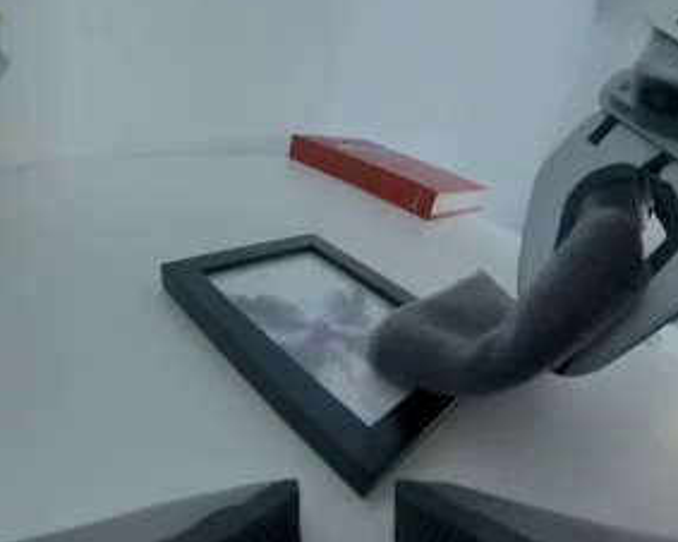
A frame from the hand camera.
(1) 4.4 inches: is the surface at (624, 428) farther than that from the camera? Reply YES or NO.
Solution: YES.
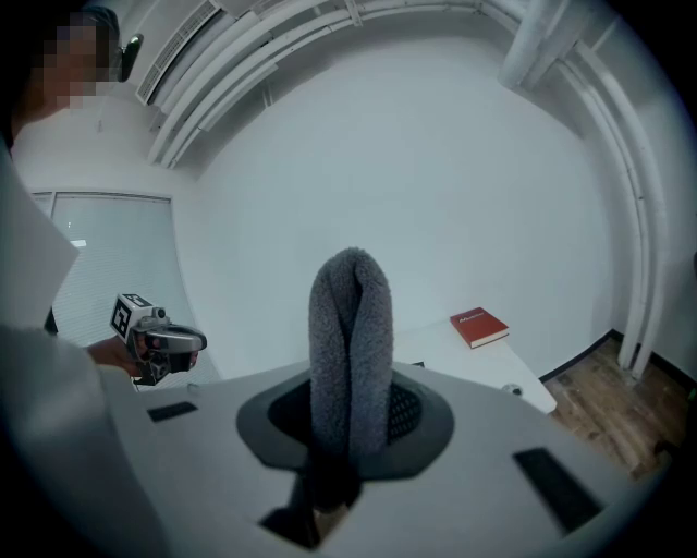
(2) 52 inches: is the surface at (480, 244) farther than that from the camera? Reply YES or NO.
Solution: NO.
